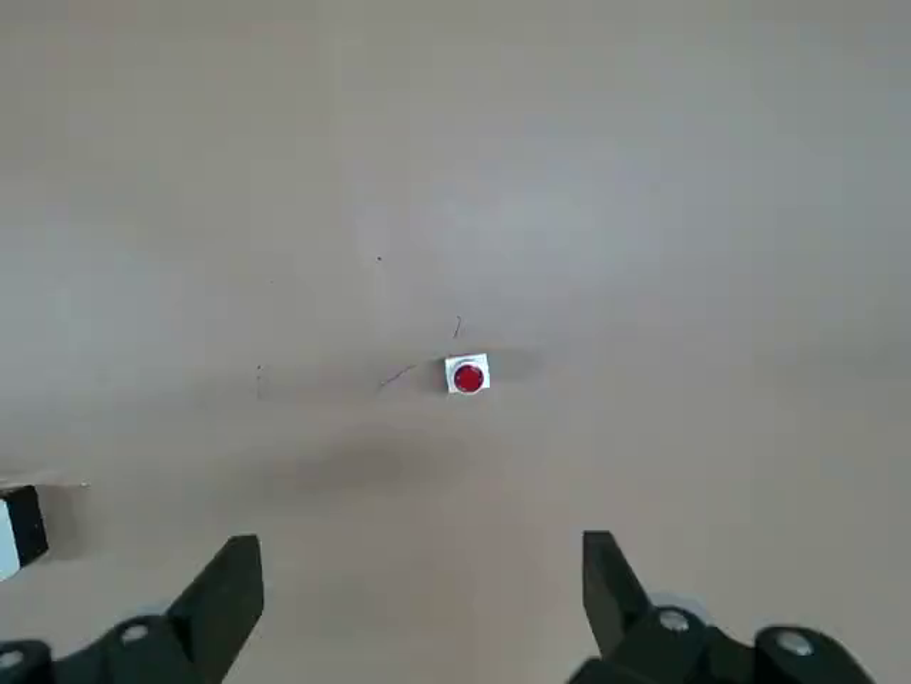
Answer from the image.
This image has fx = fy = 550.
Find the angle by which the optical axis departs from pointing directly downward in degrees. 5 deg
